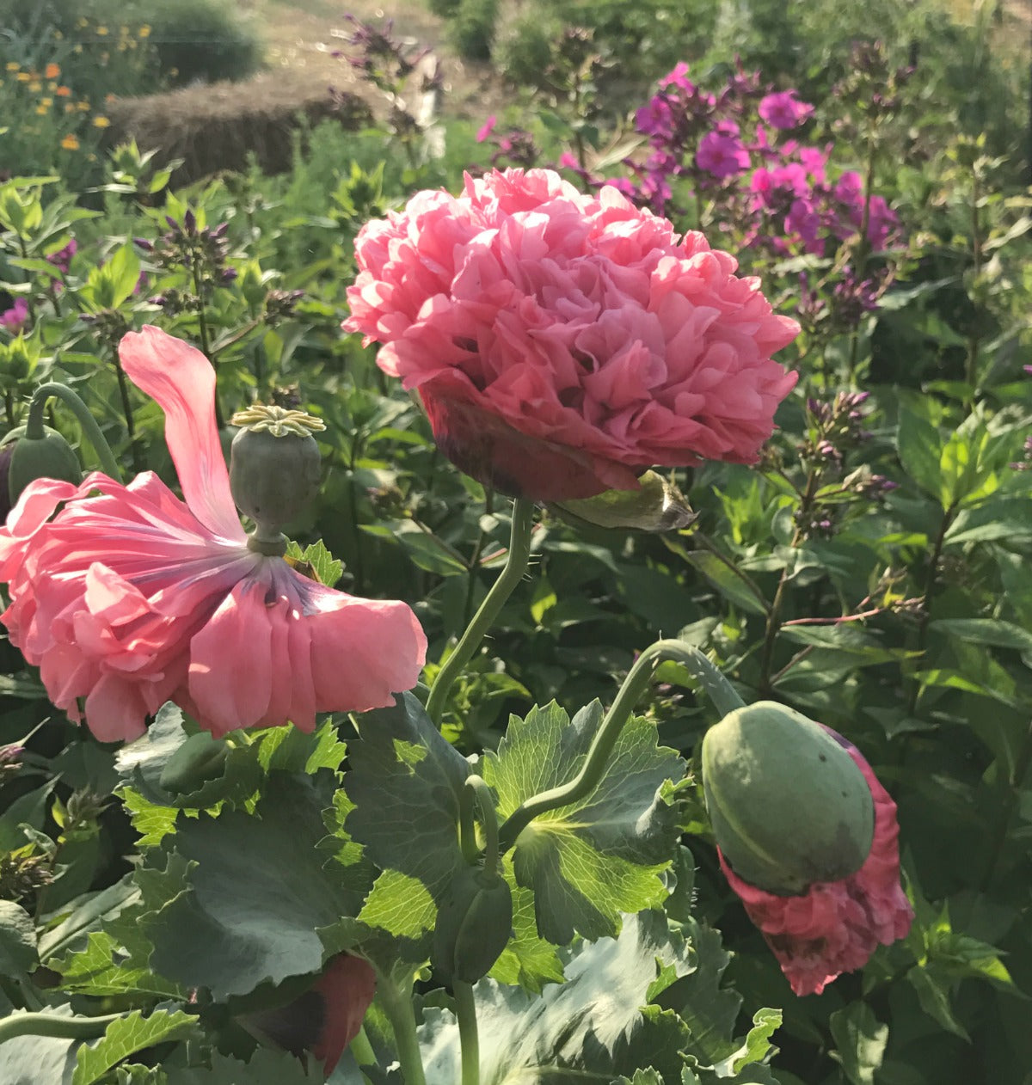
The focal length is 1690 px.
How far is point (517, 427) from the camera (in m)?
0.346
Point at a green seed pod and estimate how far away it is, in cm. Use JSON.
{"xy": [784, 799], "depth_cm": 33.5}
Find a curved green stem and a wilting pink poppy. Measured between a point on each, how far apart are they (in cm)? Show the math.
Curved green stem: pixel (616, 727), depth ~ 34.9 cm
Wilting pink poppy: pixel (834, 906), depth ~ 38.0 cm
Offset across the image ~ 6.7 cm
Depth offset = 38.0 - 34.9 = 3.1 cm
Straight-line distance = sqrt(offset across the image**2 + depth offset**2) = sqrt(6.7**2 + 3.1**2) = 7.4 cm
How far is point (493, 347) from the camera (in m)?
0.346
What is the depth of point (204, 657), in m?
0.314
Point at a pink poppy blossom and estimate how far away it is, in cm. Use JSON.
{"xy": [568, 335], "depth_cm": 34.5}
